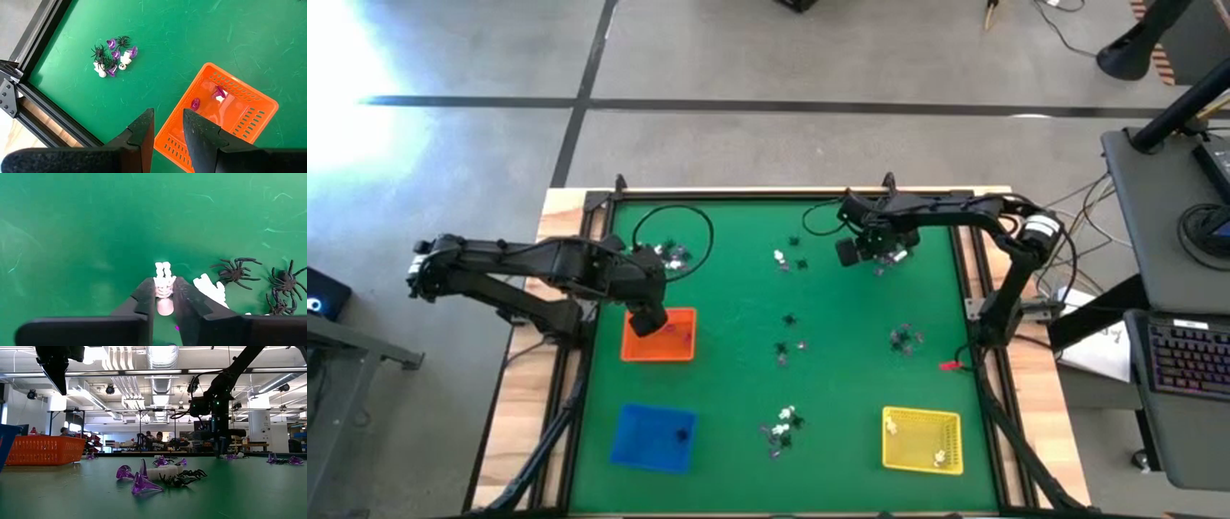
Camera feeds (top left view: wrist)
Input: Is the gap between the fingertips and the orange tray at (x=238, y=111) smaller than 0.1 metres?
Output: nope
